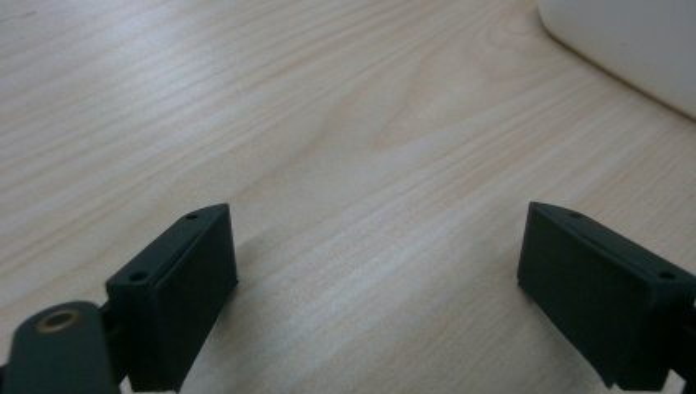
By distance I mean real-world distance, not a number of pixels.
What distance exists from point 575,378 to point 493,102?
0.311 ft

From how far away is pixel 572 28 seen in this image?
14.3cm

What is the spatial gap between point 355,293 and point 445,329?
26mm

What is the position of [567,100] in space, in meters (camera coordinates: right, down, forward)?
(0.085, -0.037, 0.137)

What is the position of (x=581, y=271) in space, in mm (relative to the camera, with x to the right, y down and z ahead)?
(47, 15, 71)

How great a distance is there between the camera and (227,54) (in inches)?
5.84

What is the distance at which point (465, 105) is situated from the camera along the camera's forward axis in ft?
0.45

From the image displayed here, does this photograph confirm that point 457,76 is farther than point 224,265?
Yes

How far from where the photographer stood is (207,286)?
0.08 m

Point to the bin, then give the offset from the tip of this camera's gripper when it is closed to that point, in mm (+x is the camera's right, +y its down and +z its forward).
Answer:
(624, 40), offset (93, -66, 18)

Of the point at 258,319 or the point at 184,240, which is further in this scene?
the point at 258,319

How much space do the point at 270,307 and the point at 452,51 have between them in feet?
0.41

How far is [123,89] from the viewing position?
5.46 inches

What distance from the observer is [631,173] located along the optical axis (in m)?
0.12

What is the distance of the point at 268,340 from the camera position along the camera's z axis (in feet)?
0.31

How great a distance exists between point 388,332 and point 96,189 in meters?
0.10

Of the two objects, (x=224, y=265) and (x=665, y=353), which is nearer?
(x=665, y=353)

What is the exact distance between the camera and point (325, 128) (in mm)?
130
